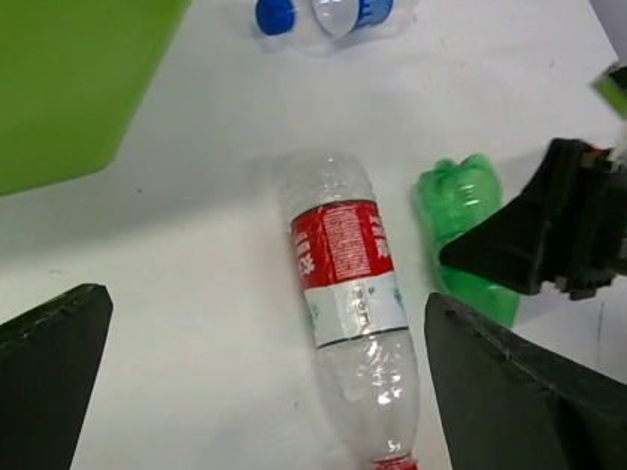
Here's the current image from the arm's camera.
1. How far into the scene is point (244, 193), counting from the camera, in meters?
~0.427 meters
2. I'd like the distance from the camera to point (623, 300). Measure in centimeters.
~57.3 centimeters
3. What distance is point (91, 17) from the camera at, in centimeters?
~21.7 centimeters
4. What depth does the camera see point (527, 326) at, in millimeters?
~507 millimeters
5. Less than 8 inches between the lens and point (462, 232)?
nope
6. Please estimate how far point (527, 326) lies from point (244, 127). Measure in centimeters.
~29.1 centimeters
